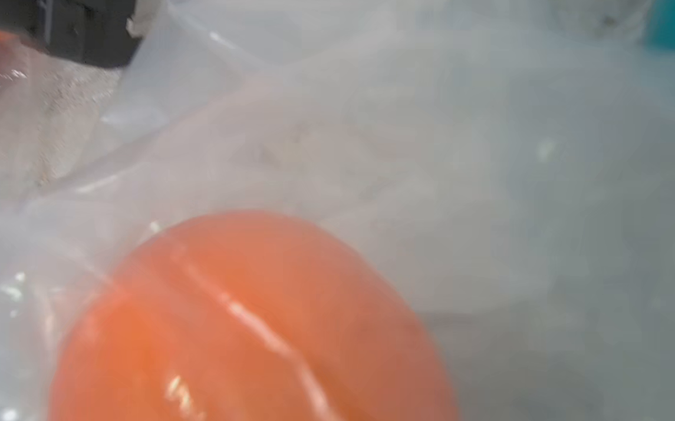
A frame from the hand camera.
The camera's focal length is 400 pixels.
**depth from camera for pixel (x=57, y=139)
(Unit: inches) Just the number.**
9

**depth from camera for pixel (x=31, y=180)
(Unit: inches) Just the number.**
9

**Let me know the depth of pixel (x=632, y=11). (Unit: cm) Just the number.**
19

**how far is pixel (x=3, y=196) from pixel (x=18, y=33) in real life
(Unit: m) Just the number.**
0.13

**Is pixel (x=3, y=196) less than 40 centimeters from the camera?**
Yes

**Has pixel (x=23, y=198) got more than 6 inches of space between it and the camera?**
Yes

